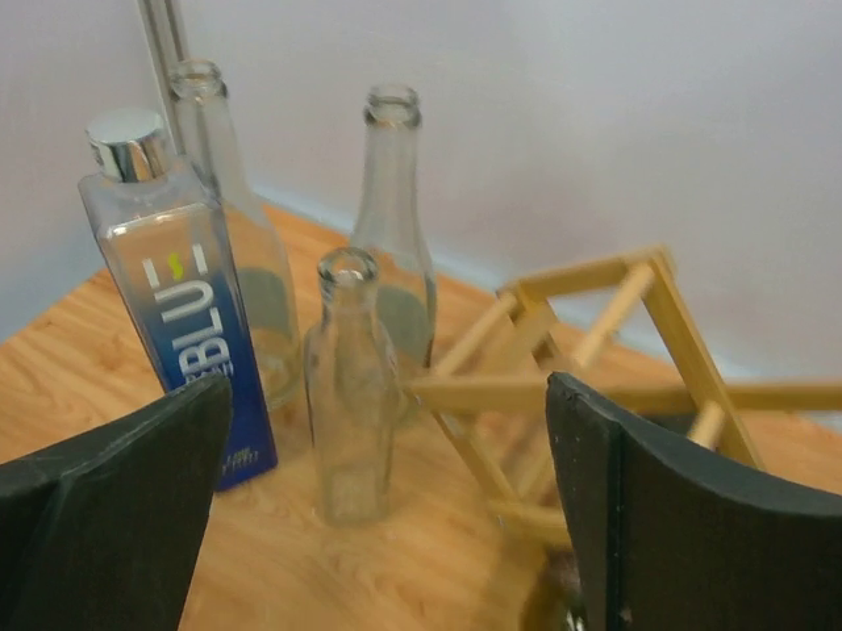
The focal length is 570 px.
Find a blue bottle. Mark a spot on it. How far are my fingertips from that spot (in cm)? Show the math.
Where the fingertips would meet: pixel (387, 386), depth ≈ 14.9 cm
Blue bottle: pixel (158, 222), depth ≈ 26.7 cm
Forward = object depth - fingertip depth = 26.7 - 14.9 = 11.8 cm
Right of the fingertips ≈ -11.3 cm
Down from the fingertips ≈ -6.2 cm
Distance = sqrt(forward^2 + right^2 + down^2) = sqrt(11.8^2 + (-11.3)^2 + (-6.2)^2) = 17.5 cm
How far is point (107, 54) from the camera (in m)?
0.589
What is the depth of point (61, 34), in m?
0.537
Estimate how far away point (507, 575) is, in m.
0.431
